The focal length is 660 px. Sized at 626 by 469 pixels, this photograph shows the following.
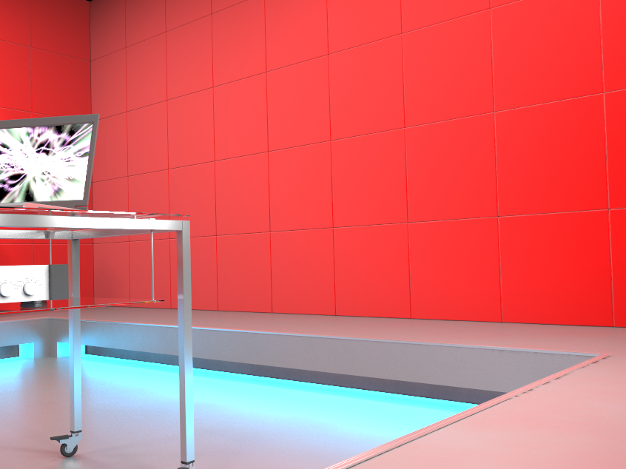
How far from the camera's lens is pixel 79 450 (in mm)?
2030

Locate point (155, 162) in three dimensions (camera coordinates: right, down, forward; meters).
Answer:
(-1.16, -0.53, 4.84)

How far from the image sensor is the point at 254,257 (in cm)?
415

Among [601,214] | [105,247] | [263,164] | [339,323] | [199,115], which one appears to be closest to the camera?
[601,214]

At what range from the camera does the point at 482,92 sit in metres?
3.15

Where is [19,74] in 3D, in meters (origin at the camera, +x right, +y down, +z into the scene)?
(-2.20, -1.20, 4.96)

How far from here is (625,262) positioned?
272 cm

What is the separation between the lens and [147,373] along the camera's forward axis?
343cm

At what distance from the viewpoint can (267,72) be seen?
4105 millimetres

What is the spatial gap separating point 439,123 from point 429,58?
13.6 inches

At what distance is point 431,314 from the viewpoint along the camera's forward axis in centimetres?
332

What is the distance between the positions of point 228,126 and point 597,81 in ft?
7.68

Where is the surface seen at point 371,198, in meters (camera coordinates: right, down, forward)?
(0.32, -0.20, 3.57)

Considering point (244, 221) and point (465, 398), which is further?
point (244, 221)

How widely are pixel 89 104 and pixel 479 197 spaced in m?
3.56

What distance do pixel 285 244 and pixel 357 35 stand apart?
1.28 meters

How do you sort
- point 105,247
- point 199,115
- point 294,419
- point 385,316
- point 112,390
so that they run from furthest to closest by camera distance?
point 105,247 > point 199,115 > point 385,316 > point 112,390 > point 294,419

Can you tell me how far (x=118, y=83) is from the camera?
16.9 feet

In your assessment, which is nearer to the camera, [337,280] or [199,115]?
[337,280]

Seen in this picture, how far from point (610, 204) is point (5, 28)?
14.3 feet

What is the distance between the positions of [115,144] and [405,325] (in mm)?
3094

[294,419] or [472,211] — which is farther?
[472,211]

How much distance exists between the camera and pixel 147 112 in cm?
490
